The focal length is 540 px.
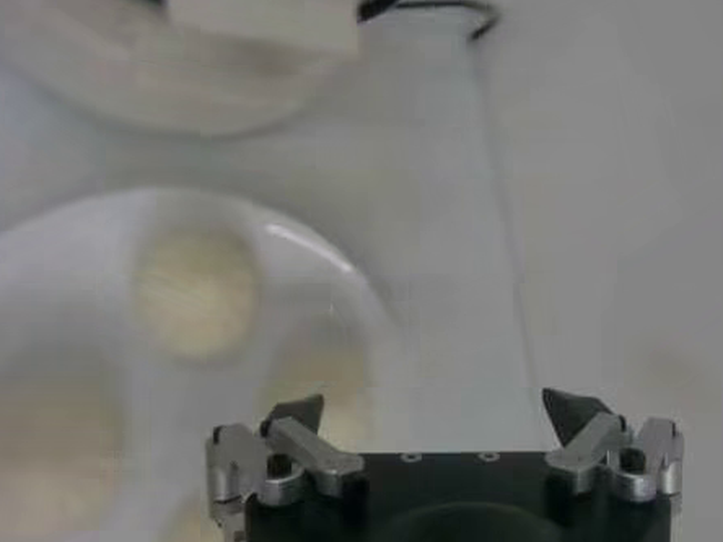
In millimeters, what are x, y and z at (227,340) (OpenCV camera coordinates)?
(-90, 47, 372)

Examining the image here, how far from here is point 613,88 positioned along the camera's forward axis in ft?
1.351

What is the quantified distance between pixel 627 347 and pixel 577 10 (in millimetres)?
284

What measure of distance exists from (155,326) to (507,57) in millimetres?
395

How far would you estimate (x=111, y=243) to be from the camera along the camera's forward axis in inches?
13.51

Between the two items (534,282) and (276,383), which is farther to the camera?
(534,282)

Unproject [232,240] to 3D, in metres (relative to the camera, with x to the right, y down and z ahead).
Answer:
(-0.087, -0.021, 0.377)

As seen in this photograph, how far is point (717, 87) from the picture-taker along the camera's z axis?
0.341 m

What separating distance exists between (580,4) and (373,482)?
0.440 metres

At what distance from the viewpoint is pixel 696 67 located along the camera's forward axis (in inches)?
13.91

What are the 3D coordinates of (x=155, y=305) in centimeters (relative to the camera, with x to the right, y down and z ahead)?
(-13.0, 2.2, 35.5)

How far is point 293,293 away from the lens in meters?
0.394

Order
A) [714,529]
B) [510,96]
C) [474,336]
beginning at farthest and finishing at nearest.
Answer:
[510,96]
[474,336]
[714,529]

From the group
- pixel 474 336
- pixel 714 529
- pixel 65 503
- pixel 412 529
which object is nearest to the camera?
pixel 412 529

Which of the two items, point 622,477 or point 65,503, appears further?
point 65,503

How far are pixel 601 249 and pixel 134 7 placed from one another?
36.1cm

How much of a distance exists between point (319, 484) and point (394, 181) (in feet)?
1.131

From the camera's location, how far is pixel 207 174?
1.297 feet

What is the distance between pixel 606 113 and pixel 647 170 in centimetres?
6.2

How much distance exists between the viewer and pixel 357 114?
46.3 cm

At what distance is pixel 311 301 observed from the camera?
0.397 meters

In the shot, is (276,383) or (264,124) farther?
(264,124)

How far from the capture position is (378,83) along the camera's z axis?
0.481 m
